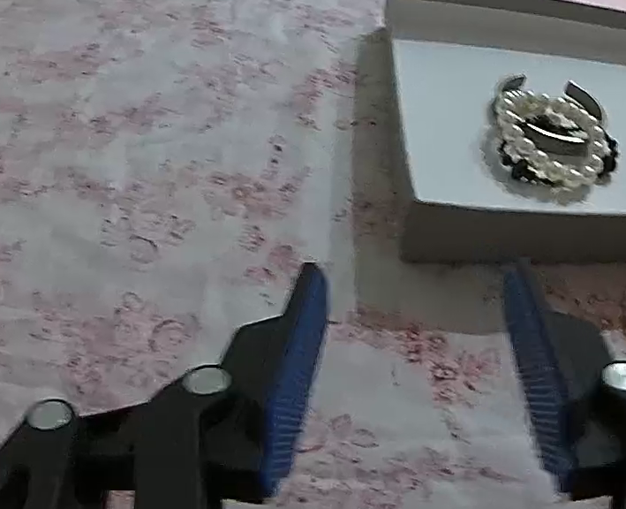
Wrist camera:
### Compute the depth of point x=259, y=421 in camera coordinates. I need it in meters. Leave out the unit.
0.081

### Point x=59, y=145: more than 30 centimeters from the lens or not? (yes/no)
No.

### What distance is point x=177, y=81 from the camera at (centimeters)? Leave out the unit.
28.9

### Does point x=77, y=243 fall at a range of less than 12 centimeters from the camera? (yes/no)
No.

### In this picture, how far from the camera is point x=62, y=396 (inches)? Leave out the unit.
6.9

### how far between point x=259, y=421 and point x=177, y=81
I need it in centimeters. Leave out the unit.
24.9

